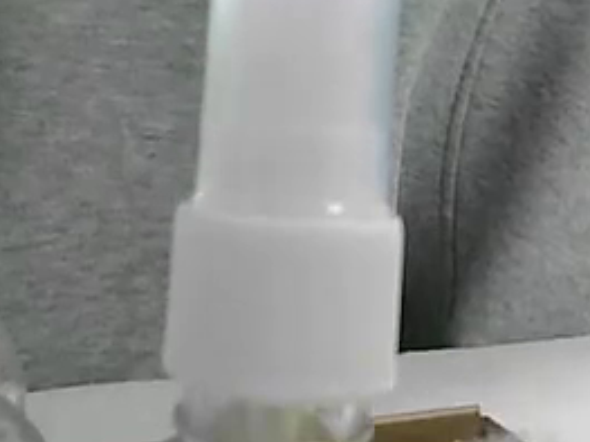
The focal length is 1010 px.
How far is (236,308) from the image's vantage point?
9.7 cm

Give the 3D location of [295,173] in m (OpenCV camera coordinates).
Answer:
(0.000, -0.004, 0.096)

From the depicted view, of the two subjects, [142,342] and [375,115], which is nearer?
[375,115]

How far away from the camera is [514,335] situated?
0.455 metres

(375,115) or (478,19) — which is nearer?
(375,115)

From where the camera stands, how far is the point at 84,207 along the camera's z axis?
0.354 m

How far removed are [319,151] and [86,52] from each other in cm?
25.2

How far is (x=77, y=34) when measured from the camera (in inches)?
12.95

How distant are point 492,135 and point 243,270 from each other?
354 mm

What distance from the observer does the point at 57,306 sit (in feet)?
1.202

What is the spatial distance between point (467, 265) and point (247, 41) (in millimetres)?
365

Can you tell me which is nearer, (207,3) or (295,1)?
(295,1)

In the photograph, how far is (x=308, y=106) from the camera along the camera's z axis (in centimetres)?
9.5

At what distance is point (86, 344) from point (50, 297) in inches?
1.00

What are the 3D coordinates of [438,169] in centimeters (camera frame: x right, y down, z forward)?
(6.0, -2.1, 43.2)

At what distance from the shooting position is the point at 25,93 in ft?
1.085

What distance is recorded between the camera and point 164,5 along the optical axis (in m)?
0.336

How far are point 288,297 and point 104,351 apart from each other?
297mm

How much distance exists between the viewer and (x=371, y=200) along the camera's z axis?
0.099m

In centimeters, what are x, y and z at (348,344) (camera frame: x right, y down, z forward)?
(0.5, 1.2, 9.8)

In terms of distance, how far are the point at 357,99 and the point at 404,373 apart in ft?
1.083
